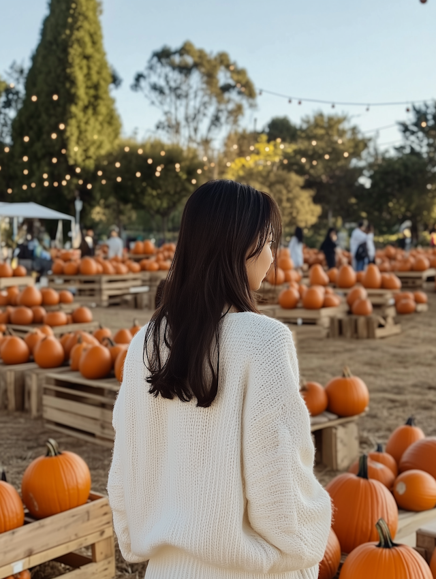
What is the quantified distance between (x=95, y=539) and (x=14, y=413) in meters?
3.22

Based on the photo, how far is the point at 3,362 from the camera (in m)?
5.87

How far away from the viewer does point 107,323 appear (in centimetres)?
1045

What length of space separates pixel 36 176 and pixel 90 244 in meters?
13.2

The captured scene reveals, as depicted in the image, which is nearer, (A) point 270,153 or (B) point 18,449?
(B) point 18,449

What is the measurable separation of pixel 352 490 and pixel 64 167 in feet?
99.3

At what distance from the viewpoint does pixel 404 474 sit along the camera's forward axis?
277 centimetres

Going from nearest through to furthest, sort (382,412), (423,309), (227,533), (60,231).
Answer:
1. (227,533)
2. (382,412)
3. (423,309)
4. (60,231)

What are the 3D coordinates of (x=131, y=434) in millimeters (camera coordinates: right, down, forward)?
(-218, 364, 1547)

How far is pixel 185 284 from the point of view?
1.44 meters

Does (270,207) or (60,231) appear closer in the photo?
(270,207)

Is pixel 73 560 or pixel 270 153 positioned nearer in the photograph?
pixel 73 560

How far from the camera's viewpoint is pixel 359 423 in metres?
5.09

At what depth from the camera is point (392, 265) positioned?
13.6 meters

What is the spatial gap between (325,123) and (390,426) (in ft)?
119

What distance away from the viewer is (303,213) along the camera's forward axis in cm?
3189

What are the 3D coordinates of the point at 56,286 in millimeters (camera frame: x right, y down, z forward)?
(-3270, -62, 12531)

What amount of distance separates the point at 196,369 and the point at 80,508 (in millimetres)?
1499

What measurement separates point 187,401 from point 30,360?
4.77 metres

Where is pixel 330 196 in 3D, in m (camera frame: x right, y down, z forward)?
(6.46, -5.36, 35.59)

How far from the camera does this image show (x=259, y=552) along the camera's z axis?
1360 mm

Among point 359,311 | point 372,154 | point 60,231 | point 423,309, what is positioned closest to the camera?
point 359,311

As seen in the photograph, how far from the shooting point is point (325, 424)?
4.10 m
